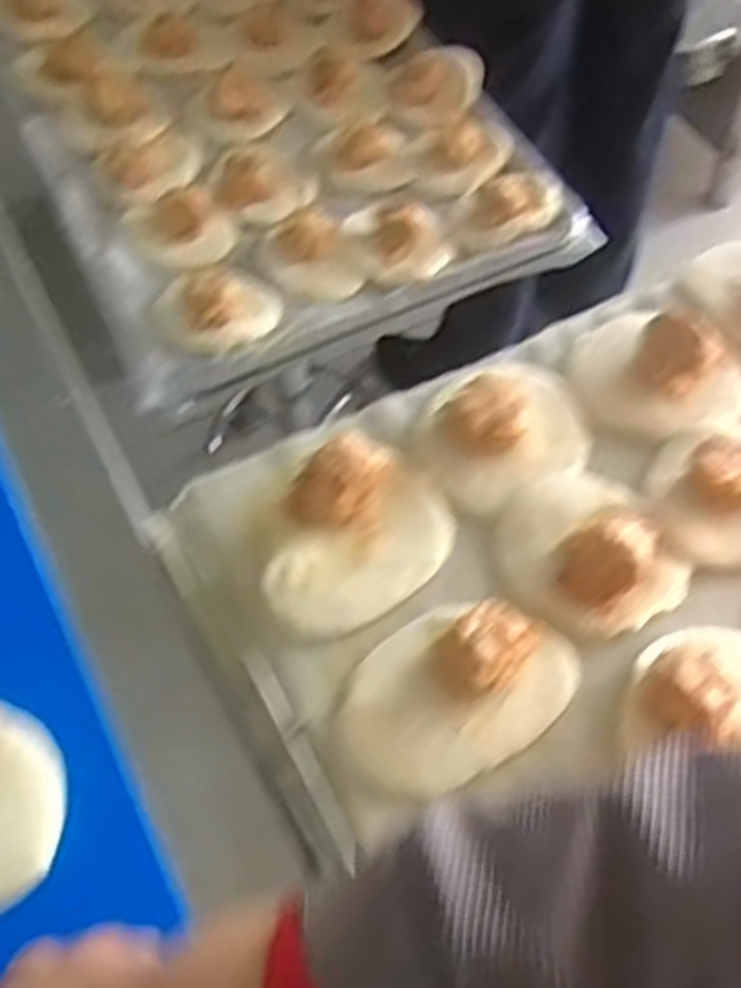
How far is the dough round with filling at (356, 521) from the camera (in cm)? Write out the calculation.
Opposite edges: (418, 472), (272, 618)
Actual size ≈ 10.1 cm
Size in the image = √((418 − 272)² + (618 − 472)²) = 206 px
Focal length ≈ 990 px
Distance from the camera = focal length × actual size ÷ size in the image = 990 × 10.1 ÷ 206 = 48.5 cm
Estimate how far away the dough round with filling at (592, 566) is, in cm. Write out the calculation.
Opposite edges: (528, 487), (640, 630)
Actual size ≈ 8.8 cm
Size in the image = √((640 − 528)² + (630 − 487)²) = 182 px
Distance from the camera = focal length × actual size ÷ size in the image = 990 × 8.8 ÷ 182 = 47.9 cm
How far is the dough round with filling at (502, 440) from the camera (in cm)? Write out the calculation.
Opposite edges: (427, 471), (570, 395)
Actual size ≈ 8.5 cm
Size in the image = √((570 − 427)² + (471 − 395)²) = 162 px
Distance from the camera = focal length × actual size ÷ size in the image = 990 × 8.5 ÷ 162 = 51.9 cm
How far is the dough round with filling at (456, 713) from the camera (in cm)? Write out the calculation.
Opposite edges: (347, 769), (555, 631)
Actual size ≈ 11.2 cm
Size in the image = √((555 − 347)² + (769 − 631)²) = 250 px
Distance from the camera = focal length × actual size ÷ size in the image = 990 × 11.2 ÷ 250 = 44.4 cm
